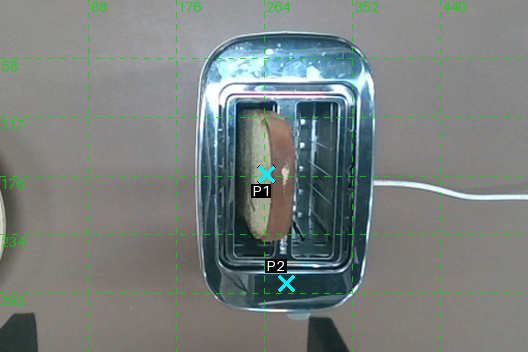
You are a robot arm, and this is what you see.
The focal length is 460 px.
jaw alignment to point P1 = Right 6 cm, up 3 cm
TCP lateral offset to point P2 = Right 8 cm
